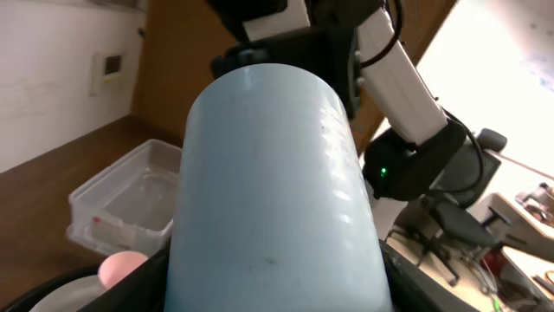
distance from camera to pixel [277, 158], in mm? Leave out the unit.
76
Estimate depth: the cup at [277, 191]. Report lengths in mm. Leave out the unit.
70
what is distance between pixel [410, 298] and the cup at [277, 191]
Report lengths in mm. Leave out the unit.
40
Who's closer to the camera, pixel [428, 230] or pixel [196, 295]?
pixel [196, 295]
